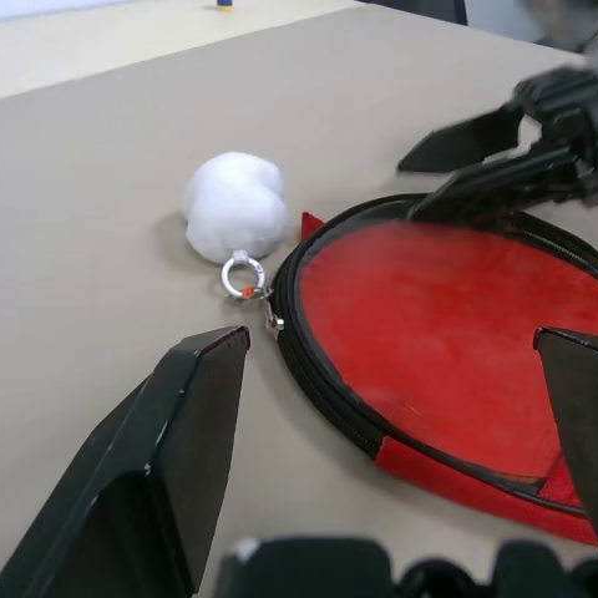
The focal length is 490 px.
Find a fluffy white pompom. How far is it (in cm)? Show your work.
Position in the image: (233, 206)
Endpoints: (185, 213), (282, 199)
Size in pixels = sqrt((282 - 185)^2 + (213 - 199)^2) = 98 px
Actual size ≈ 5.1 cm
Depth = focal length * actual size / size in pixels = 490 * 5.1 / 98 = 25.5 cm
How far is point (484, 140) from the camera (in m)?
0.291
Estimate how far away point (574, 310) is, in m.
0.248
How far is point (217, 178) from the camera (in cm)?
24.5
